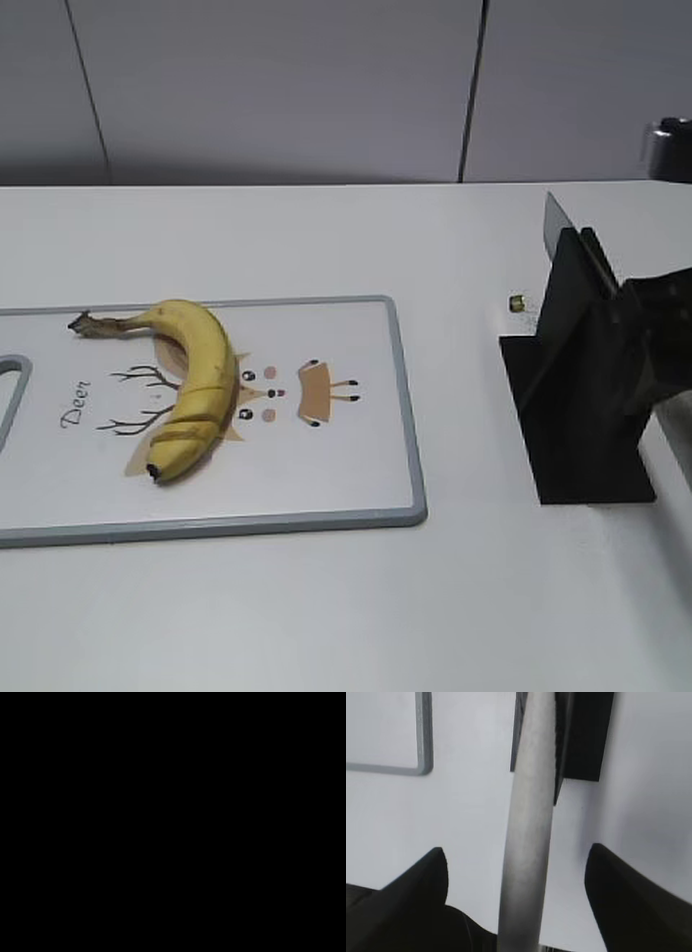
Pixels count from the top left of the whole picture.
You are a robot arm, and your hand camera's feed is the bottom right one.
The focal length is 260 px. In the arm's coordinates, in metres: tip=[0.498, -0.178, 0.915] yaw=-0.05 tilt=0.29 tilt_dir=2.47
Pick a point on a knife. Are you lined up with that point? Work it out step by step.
Knife: pixel (529, 800)
Spot straight below the gripper: (517, 867)
Gap right in the image ≈ 0.007 m
Gap up in the image ≈ 0.034 m
Image right, in the arm's axes = (cos(yaw), sin(yaw)) = (cos(-0.05), sin(-0.05)) = (0.999, -0.050)
Image up, in the arm's axes = (-sin(yaw), cos(yaw)) = (0.050, 0.999)
Move = gap right × image right + gap up × image up = 0.007 × (0.999, -0.050) + 0.034 × (0.050, 0.999) = (0.009, 0.034) m
Target = tip + move = (0.498, -0.178) + (0.009, 0.034) = (0.507, -0.144) m
Length of the move = √(0.009² + 0.034²) = 0.035 m
Lined up (within 0.02 m)? 0.035 ≥ 0.02, so no
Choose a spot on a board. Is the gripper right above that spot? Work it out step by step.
Board: pixel (586, 740)
Spot straight below the gripper: (517, 867)
Gap right in the image ≈ 0.031 m
Gap up in the image ≈ 0.056 m
Image right, in the arm's axes = (cos(yaw), sin(yaw)) = (cos(-0.05), sin(-0.05)) = (0.999, -0.050)
Image up, in the arm's axes = (-sin(yaw), cos(yaw)) = (0.050, 0.999)
Move = gap right × image right + gap up × image up = 0.031 × (0.999, -0.050) + 0.056 × (0.050, 0.999) = (0.034, 0.054) m
Target = tip + move = (0.498, -0.178) + (0.034, 0.054) = (0.532, -0.124) m
Length of the move = √(0.034² + 0.054²) = 0.064 m
Lined up (within 0.02 m)? 0.064 ≥ 0.02, so no
